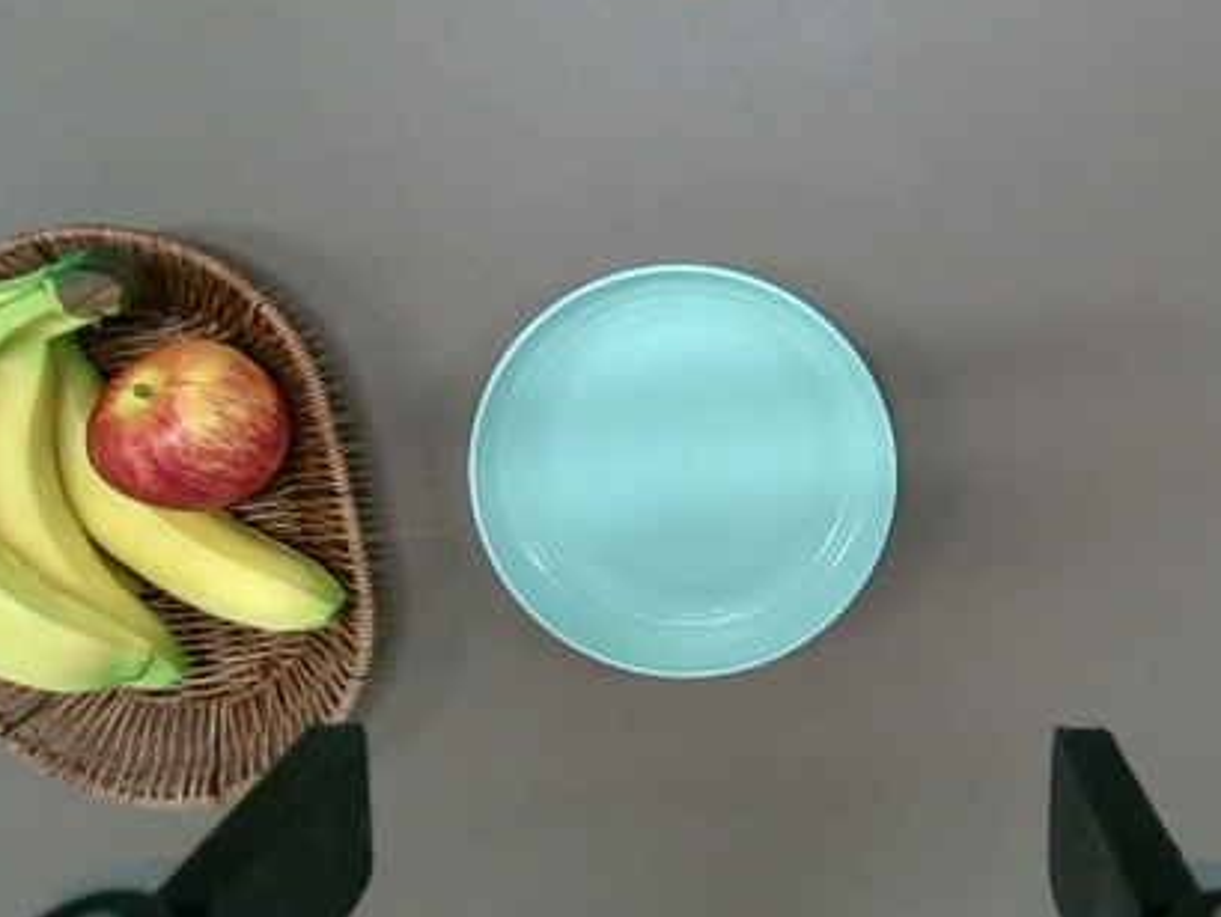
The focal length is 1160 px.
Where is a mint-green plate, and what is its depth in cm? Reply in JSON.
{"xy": [683, 465], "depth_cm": 55.3}
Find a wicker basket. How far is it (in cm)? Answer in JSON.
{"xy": [275, 695], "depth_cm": 56.1}
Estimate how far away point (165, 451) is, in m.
0.475
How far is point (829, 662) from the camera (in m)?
0.574
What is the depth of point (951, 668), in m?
0.575
